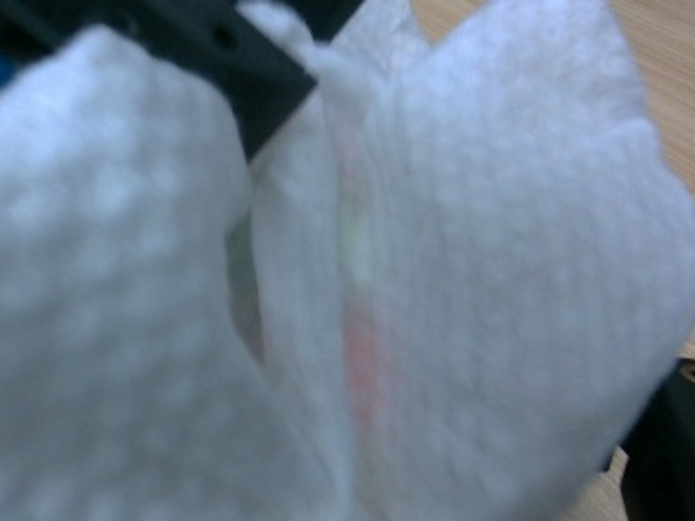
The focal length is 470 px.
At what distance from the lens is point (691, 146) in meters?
0.239

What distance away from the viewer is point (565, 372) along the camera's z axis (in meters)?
0.059

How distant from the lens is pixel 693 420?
0.066 meters

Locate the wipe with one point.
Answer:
[496, 218]

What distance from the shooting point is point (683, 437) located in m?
0.064

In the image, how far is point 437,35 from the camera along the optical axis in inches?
10.94

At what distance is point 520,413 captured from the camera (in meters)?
0.059

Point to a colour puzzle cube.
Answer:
[359, 326]
